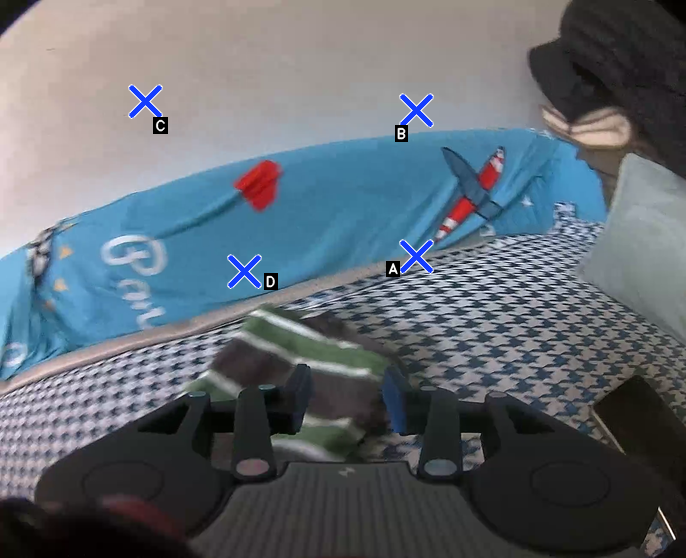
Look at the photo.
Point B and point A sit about 25.5 centimetres from each other.
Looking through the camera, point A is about 40.5 centimetres away.
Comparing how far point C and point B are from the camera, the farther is point B.
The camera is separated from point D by 36.8 centimetres.
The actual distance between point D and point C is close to 29.3 centimetres.
